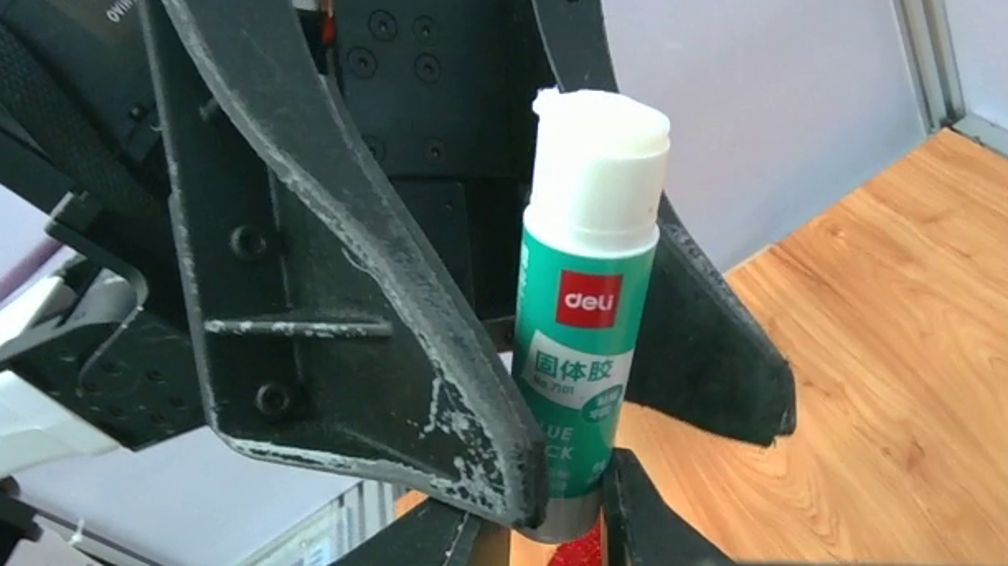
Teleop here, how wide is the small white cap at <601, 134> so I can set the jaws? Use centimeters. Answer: ~1.7 cm.
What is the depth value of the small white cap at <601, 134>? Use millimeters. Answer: ~89 mm.
